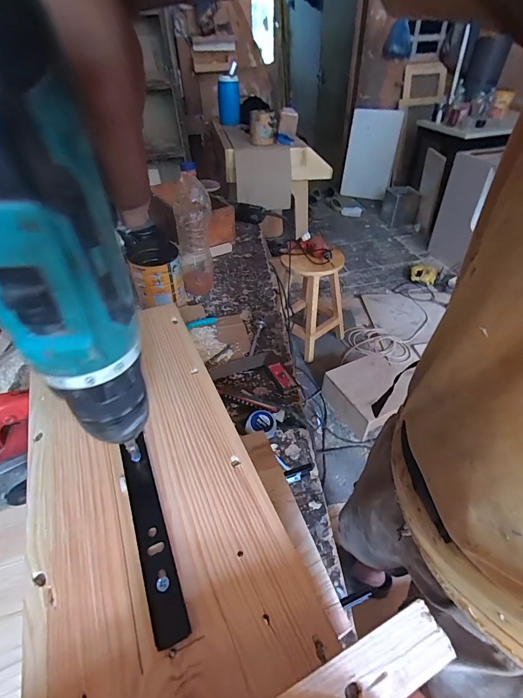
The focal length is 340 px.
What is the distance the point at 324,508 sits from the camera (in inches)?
21.40

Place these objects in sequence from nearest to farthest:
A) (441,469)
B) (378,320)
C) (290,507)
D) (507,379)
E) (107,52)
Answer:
(107,52) → (507,379) → (441,469) → (290,507) → (378,320)

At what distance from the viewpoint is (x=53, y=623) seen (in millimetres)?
168

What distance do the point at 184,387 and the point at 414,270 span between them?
2.577 m

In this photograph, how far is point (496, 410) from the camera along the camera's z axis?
214 mm

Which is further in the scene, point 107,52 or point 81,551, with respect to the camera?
point 81,551

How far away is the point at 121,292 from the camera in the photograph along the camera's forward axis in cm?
13.2

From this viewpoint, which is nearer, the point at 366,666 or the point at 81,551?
the point at 366,666

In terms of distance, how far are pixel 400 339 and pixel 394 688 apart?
1954 mm

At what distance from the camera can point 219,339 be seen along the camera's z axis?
0.820 meters

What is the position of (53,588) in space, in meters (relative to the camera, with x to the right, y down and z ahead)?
(-0.110, 0.126, 0.178)

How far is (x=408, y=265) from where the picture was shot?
2601mm

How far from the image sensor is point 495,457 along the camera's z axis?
219mm

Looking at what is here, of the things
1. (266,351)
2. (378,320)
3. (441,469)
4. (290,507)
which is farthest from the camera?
(378,320)

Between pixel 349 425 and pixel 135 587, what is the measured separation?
4.653 ft

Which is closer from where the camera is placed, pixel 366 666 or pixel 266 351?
pixel 366 666

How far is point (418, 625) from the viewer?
0.465 ft

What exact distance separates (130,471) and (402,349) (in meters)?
1.871

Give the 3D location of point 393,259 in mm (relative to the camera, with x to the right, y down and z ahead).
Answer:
(1058, -713, 2700)

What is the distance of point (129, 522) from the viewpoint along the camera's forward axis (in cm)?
20.1

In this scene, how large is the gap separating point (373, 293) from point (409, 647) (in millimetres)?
2377

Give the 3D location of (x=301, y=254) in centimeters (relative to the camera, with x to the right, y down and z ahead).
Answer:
(19.1, -45.5, 161.9)

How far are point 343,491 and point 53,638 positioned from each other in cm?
127.7
